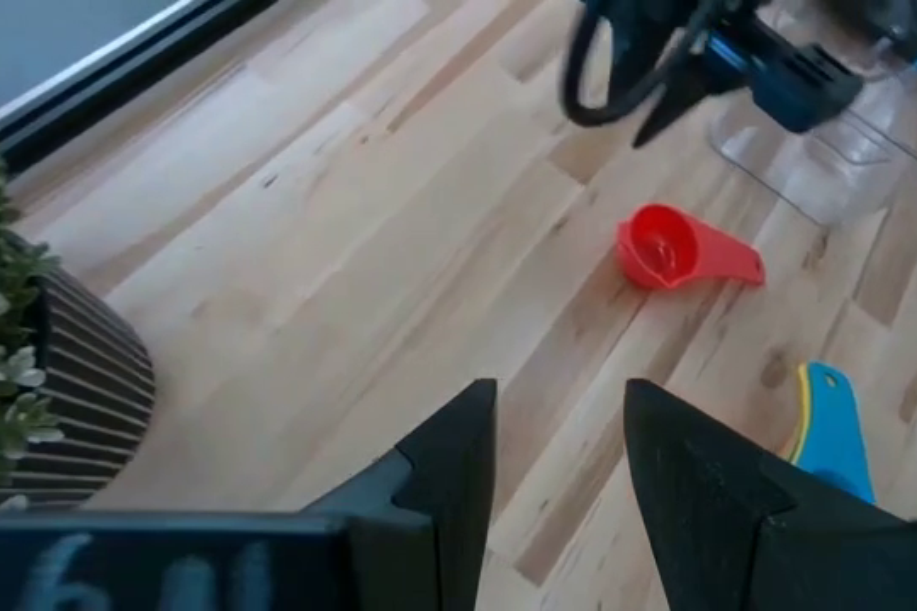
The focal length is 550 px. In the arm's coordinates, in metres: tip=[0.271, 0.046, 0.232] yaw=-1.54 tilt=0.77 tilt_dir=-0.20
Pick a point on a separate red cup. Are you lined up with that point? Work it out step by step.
Separate red cup: at (675, 252)
Spot straight below the gripper: (449, 495)
Offset right in the image ≈ 0.159 m
Offset up in the image ≈ 0.173 m
Image right, in the arm's axes = (cos(yaw), sin(yaw)) = (cos(-1.54), sin(-1.54)) = (0.031, -1.000)
Image up, in the arm's axes = (-sin(yaw), cos(yaw)) = (1.000, 0.031)
Move = offset right × image right + offset up × image up = 0.159 × (0.031, -1.000) + 0.173 × (1.000, 0.031) = (0.178, -0.154) m
Goal = tip + move = (0.271, 0.046) + (0.178, -0.154) = (0.449, -0.108) m
Distance to move = √(0.178² + (-0.154)²) = 0.235 m
Lined up (within 0.02 m)? 0.235 ≥ 0.02, so no
